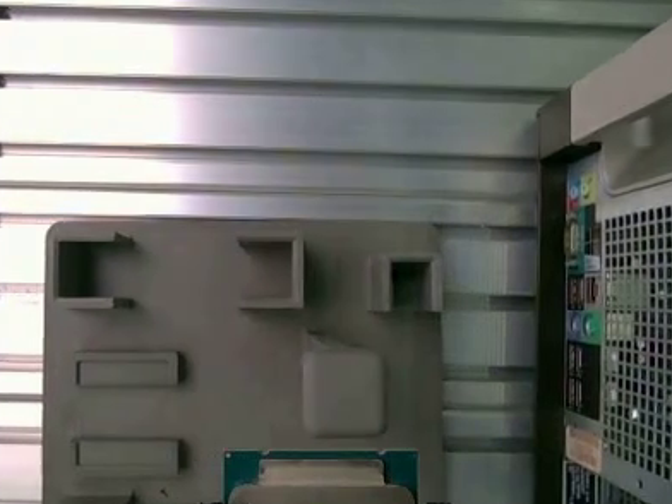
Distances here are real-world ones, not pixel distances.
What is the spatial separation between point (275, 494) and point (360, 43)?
297mm

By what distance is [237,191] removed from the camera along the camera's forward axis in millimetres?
380

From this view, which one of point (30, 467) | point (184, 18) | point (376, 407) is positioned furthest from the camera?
point (184, 18)

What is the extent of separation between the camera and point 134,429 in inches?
14.10

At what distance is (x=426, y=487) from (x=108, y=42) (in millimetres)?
306

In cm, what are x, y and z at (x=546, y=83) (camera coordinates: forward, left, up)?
(40.0, -11.9, 9.6)

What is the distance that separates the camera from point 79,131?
37.4 cm

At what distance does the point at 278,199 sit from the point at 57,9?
167mm

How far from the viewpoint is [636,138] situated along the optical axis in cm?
31.4

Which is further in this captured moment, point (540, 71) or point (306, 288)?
point (540, 71)

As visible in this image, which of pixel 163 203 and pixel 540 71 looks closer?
pixel 163 203

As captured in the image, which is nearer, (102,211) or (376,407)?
(376,407)

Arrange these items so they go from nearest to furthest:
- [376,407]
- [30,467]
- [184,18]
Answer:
[376,407] < [30,467] < [184,18]

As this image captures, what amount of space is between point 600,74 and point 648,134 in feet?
0.113

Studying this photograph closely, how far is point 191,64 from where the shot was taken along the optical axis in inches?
15.01

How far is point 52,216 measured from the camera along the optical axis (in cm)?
37.0

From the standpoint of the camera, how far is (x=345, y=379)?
23.4cm

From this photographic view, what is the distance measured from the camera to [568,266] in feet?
1.213

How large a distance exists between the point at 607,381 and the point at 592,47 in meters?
0.195

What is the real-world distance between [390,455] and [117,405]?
0.231 m

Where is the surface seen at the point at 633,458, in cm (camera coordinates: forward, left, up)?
(30.6, -13.0, -9.1)

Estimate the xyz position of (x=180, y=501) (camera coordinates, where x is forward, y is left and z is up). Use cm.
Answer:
(36.0, 8.4, -13.5)

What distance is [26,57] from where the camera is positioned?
1.225ft
